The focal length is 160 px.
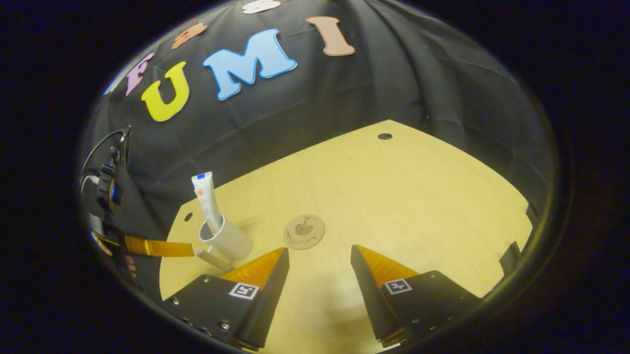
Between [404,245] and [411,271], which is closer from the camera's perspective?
[411,271]

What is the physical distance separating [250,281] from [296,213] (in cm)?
29.2

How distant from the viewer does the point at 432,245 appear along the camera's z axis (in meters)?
0.19

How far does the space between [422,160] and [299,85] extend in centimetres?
55.7

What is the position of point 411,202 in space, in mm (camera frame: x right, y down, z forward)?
(197, 50, 280)

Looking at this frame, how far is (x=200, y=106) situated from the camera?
48.3 cm

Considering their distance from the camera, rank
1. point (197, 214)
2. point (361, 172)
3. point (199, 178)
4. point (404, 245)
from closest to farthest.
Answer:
point (404, 245)
point (199, 178)
point (361, 172)
point (197, 214)

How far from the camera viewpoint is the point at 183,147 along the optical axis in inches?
21.74

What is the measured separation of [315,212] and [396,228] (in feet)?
0.60

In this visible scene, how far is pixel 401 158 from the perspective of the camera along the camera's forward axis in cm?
40.3

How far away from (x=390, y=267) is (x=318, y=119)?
0.67 m

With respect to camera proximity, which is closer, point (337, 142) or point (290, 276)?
point (290, 276)

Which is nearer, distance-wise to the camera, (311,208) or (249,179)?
(311,208)

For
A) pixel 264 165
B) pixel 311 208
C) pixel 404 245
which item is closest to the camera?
pixel 404 245

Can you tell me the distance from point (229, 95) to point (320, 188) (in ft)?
1.90

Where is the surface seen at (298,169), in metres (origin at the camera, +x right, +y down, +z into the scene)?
(-0.061, -0.044, 0.548)

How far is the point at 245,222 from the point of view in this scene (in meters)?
0.40

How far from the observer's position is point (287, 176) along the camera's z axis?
533 mm

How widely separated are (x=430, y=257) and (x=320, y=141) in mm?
660

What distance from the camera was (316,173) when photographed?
488 millimetres

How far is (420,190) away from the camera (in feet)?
0.97

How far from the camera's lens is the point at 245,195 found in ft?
1.71

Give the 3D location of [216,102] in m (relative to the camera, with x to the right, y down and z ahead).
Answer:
(-0.427, -0.384, 0.499)
